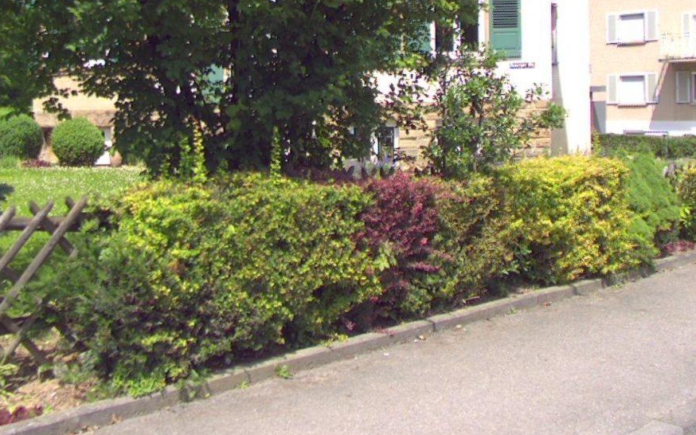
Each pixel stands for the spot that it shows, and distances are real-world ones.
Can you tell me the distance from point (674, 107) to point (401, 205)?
36.0 meters

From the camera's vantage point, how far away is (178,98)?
5182mm

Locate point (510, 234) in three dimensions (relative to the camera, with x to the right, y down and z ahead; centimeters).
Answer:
(109, 9, 587)

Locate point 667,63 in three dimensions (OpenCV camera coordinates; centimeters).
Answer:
(1388, -672, 3779)

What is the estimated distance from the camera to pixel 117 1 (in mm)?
3817

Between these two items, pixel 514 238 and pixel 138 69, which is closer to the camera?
pixel 138 69

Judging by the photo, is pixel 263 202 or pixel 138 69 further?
pixel 138 69

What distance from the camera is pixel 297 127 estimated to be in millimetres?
6029

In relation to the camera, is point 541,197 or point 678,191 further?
point 678,191

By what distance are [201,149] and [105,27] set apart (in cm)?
116

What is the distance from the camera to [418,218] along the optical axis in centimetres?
506

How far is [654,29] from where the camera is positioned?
37878 mm

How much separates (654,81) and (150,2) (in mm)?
37379

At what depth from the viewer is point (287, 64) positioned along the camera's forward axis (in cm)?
561

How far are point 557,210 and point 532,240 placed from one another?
10.8 inches

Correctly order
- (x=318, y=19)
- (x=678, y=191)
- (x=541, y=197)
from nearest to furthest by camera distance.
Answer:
1. (x=318, y=19)
2. (x=541, y=197)
3. (x=678, y=191)

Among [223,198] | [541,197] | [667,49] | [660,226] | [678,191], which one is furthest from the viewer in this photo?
[667,49]

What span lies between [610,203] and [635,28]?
34496 mm

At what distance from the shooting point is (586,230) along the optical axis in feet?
22.0

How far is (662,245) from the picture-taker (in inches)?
333

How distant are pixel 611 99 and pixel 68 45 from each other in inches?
1499

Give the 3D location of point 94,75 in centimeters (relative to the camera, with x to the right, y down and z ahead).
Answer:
(-184, -98, 548)

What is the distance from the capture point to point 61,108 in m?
4.68
